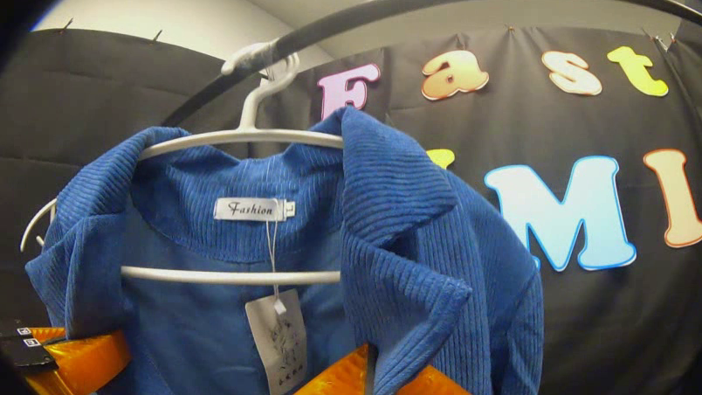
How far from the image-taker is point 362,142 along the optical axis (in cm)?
13.4

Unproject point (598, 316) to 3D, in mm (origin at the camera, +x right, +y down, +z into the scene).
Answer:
(550, 294, 383)

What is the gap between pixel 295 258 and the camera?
0.170 m

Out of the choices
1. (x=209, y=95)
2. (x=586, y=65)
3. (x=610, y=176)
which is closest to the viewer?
(x=209, y=95)

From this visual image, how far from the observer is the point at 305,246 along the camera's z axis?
0.173 meters

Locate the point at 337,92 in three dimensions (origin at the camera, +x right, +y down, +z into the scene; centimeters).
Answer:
(-5.9, -45.8, 100.6)

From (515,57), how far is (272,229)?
951 mm

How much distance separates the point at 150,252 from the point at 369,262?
15.0 centimetres

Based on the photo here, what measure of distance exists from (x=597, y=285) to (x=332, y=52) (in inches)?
109.34

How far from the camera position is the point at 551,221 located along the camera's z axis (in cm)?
51.5

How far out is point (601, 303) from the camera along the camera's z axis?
0.390m

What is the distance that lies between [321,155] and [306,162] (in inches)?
0.54

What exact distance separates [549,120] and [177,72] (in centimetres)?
133.7

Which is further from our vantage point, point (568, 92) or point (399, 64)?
point (399, 64)

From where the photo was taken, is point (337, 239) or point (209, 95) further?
point (209, 95)

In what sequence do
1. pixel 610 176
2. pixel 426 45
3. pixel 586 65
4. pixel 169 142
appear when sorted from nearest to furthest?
pixel 169 142 < pixel 610 176 < pixel 586 65 < pixel 426 45

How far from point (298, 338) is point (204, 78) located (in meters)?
1.260

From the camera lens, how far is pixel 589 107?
0.522m

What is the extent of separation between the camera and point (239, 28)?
1.526 m

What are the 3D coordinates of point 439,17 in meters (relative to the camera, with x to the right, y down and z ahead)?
(0.682, -1.745, 1.810)

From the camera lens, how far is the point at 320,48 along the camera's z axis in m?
2.297

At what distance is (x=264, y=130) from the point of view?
0.161 metres

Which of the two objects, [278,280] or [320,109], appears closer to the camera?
[278,280]
